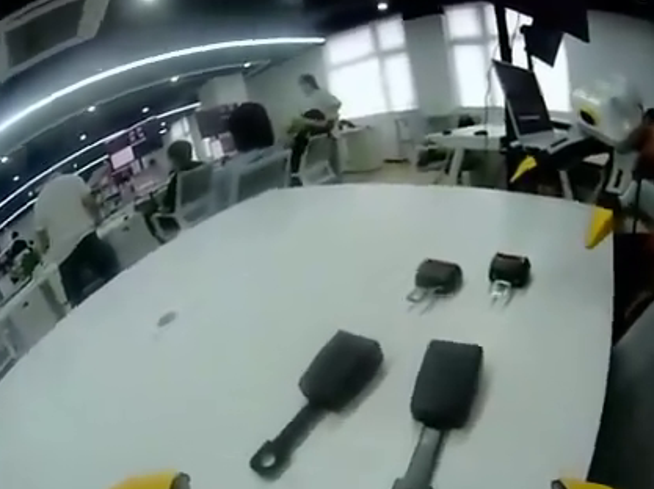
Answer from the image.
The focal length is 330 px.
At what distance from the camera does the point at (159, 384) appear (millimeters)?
Roughly 337 mm.

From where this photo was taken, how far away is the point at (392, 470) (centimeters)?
That's 19.1 cm.

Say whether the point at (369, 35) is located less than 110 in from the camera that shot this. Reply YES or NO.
NO

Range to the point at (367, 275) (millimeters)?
Approximately 464 mm.

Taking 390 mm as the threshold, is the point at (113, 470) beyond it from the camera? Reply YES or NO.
NO

